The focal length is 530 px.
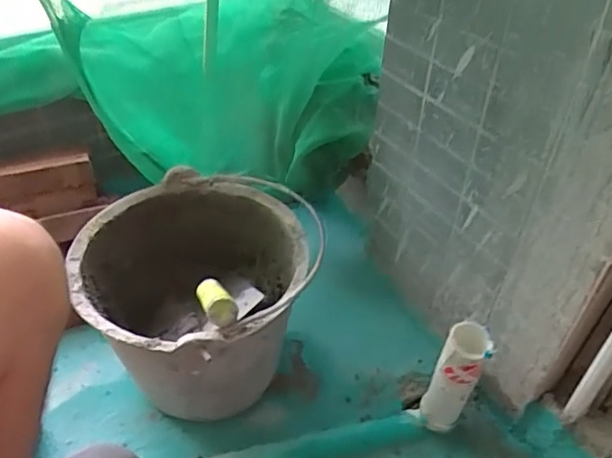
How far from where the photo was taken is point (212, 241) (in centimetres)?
82.0

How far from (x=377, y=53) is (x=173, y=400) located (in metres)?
0.672

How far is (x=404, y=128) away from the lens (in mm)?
792

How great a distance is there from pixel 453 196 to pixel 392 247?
0.194 metres

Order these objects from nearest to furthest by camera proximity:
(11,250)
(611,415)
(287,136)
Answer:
(11,250) < (611,415) < (287,136)

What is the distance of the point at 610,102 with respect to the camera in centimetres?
50.1

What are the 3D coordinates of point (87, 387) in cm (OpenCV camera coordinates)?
(-34.1, 24.8, 80.9)

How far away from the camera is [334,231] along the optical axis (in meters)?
1.080

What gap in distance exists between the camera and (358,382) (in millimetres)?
845

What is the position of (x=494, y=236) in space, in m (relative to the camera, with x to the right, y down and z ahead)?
(0.239, 0.009, 0.678)

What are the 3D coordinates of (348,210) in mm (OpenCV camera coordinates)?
(82, -37, 1041)

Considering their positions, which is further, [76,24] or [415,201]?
[415,201]

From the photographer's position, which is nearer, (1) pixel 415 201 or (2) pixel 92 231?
(2) pixel 92 231

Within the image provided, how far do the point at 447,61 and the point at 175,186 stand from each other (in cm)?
42.2

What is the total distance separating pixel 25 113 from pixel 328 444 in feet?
2.556

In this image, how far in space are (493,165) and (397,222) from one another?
0.245 meters

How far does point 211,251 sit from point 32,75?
0.468 meters

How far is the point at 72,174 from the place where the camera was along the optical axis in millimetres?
913

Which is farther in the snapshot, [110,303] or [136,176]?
[136,176]

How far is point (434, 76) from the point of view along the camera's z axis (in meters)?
0.702

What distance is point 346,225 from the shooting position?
1.049 metres

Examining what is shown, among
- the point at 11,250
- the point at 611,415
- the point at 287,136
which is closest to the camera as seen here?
the point at 11,250

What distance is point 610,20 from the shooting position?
1.545 feet
